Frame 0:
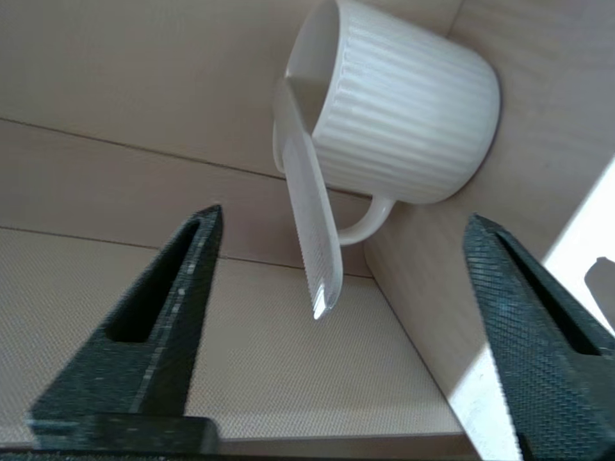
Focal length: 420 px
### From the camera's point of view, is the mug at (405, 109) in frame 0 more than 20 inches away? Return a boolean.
False

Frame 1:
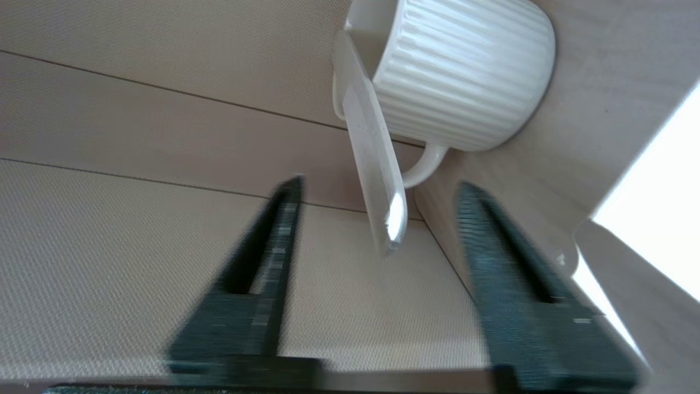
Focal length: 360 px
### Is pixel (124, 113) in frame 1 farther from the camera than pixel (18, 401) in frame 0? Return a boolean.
True

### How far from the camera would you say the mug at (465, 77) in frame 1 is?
7.1 inches.

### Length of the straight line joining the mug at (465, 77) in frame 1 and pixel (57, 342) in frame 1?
8.3 inches.

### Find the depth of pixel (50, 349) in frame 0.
6.9 inches.

